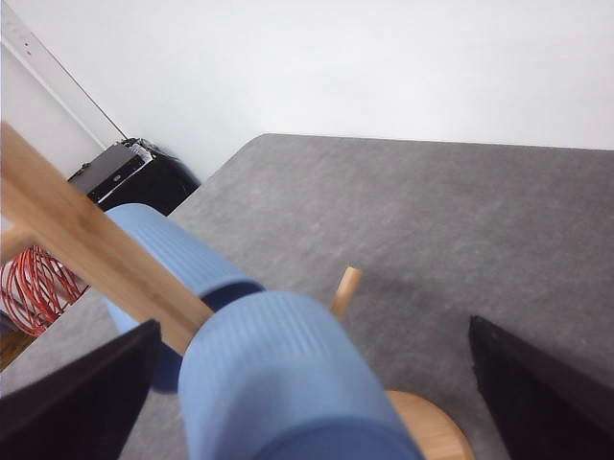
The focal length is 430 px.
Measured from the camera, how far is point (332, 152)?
29.74 inches

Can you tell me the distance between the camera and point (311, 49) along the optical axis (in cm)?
66.3

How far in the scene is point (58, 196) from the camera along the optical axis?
0.527 feet

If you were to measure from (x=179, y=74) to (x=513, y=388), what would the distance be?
1128 millimetres

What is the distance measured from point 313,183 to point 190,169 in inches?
39.93

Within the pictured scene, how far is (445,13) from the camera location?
471 millimetres

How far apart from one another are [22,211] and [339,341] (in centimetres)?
12.4

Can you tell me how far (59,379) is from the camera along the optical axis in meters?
0.08

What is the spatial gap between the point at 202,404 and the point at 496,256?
1.162 feet

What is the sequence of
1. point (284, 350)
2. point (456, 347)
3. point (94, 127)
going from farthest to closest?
point (94, 127), point (456, 347), point (284, 350)

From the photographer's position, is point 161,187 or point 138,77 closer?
point 138,77

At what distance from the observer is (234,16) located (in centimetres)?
73.6

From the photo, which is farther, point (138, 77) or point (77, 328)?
point (138, 77)

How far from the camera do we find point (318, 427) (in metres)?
0.13

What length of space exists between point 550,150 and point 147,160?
1.46m

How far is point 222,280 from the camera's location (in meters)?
0.23

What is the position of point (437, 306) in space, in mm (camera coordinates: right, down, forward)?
(119, 75, 423)

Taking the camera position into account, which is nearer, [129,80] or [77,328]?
[77,328]

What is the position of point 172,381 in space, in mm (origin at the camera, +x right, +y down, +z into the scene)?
(-83, 89, 252)

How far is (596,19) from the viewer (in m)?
0.38

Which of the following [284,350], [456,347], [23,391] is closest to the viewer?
[23,391]

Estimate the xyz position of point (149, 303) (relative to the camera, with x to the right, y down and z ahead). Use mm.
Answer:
(-71, 32, 187)

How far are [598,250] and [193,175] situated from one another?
1452 millimetres
